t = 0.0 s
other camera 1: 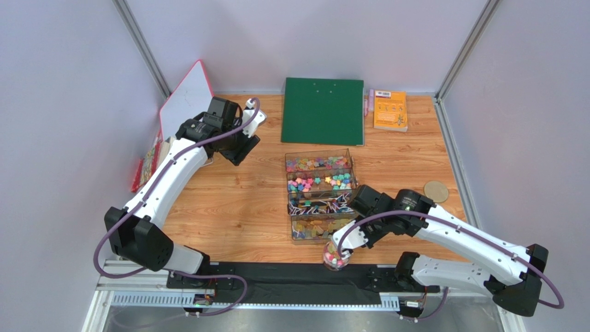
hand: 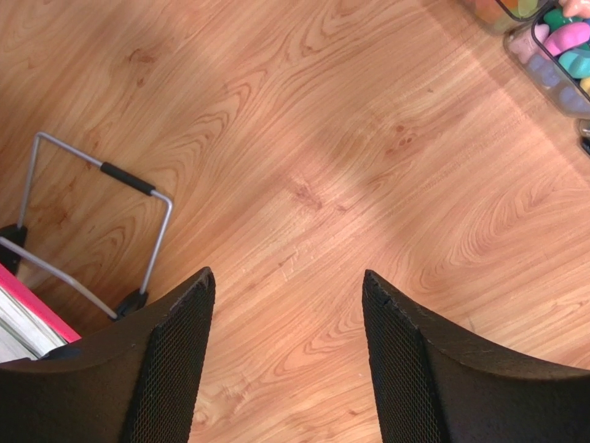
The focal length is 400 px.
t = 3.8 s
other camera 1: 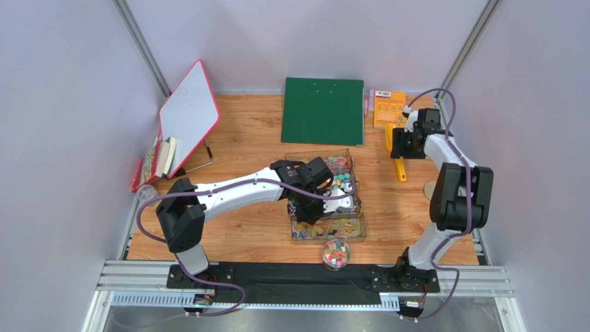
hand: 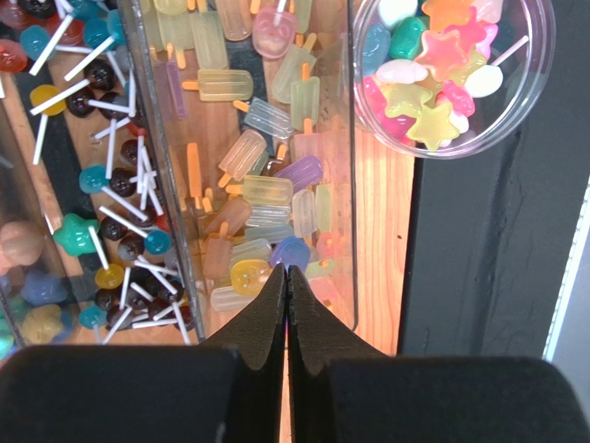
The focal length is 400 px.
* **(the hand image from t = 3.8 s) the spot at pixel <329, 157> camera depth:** 0.24 m
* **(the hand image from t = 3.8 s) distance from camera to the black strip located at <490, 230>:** 0.27 m
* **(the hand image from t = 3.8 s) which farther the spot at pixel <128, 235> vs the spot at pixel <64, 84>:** the spot at pixel <128, 235>
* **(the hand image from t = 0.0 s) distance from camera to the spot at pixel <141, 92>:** 0.34 m
